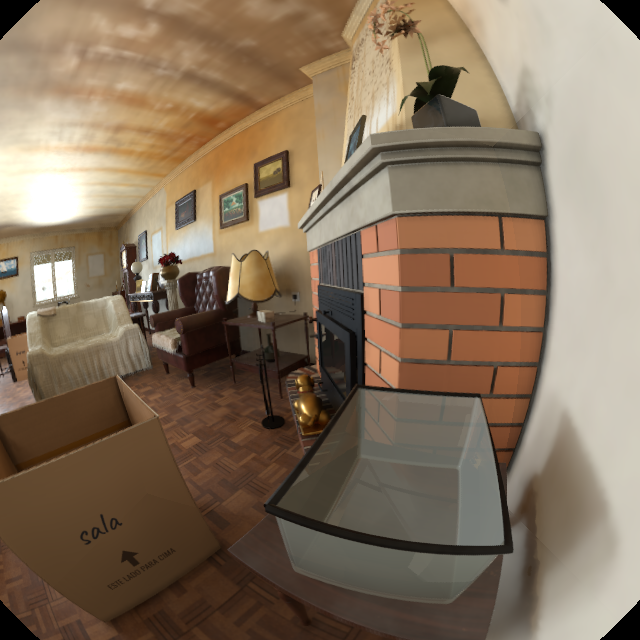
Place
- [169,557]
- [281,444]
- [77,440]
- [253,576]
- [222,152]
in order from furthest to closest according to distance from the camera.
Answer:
1. [222,152]
2. [281,444]
3. [77,440]
4. [253,576]
5. [169,557]

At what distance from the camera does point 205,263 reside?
9.547 ft

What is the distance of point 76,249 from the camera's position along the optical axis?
13.535 feet

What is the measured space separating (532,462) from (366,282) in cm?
59.8

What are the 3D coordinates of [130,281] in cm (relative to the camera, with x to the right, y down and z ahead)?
(-392.3, -79.7, 425.8)

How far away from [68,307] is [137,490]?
2904 mm

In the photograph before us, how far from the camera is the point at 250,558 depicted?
8.70 inches

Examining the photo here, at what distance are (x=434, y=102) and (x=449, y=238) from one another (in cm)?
30.7

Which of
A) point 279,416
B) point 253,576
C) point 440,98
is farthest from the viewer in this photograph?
point 279,416

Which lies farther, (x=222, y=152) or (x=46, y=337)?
(x=222, y=152)

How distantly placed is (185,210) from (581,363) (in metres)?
3.87

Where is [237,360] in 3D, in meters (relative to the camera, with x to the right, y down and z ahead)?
(-0.683, 0.335, 2.029)

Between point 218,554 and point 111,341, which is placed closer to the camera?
point 218,554

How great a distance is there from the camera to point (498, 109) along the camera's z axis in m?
0.40

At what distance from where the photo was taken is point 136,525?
0.39m

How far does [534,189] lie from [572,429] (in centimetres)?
43.8

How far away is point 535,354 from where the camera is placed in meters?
0.41

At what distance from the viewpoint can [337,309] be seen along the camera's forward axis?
940 millimetres

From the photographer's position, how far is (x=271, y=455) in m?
1.18

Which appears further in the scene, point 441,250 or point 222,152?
point 222,152

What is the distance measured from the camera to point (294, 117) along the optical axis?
1868 mm

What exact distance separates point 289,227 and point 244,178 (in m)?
0.86

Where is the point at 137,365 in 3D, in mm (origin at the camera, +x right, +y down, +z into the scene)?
(-1971, 491, 2252)
